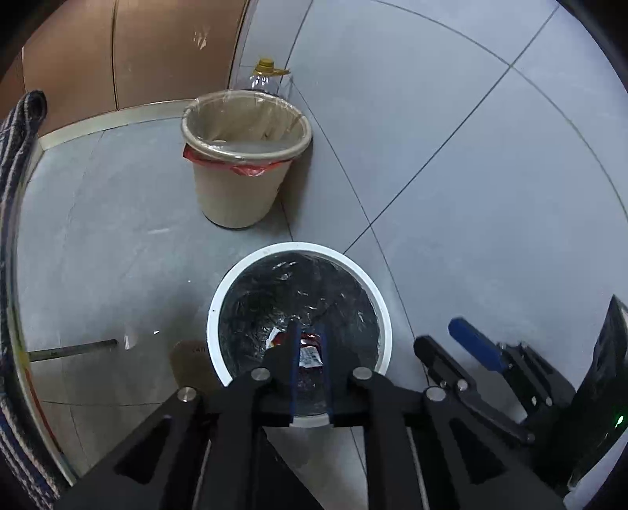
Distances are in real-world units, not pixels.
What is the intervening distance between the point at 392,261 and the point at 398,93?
236 mm

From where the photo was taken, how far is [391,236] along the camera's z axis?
32.0cm

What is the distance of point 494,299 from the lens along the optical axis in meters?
0.19

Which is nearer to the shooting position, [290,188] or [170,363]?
[170,363]

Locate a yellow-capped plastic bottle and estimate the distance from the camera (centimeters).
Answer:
[267, 74], 47.6 centimeters

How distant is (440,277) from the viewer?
0.25 meters

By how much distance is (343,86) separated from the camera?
0.35m

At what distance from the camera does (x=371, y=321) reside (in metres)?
0.35

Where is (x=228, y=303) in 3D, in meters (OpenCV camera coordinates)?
(-0.105, 0.050, 0.292)

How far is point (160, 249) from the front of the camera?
0.52 m

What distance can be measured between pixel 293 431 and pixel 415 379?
319 mm

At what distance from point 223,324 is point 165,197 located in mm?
509

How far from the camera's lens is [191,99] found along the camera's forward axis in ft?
2.23

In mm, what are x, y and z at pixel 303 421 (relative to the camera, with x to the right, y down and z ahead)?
(-8, 183, 238)

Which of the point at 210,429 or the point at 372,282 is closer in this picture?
the point at 210,429

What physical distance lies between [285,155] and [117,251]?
19.19 inches

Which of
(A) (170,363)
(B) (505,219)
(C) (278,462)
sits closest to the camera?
(B) (505,219)

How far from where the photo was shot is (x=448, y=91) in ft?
0.60

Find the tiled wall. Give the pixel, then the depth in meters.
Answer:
(451, 117), 0.192 meters

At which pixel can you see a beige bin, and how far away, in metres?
[239,188], 0.462 metres

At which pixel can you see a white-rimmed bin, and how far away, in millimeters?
(220, 309), 269 millimeters
